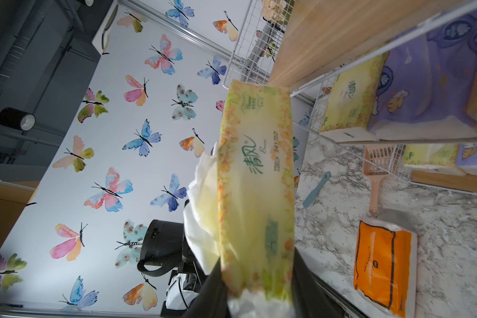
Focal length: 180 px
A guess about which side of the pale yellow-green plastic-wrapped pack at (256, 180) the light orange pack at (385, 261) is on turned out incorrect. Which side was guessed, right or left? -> left
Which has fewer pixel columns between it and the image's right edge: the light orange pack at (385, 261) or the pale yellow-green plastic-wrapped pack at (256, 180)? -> the light orange pack
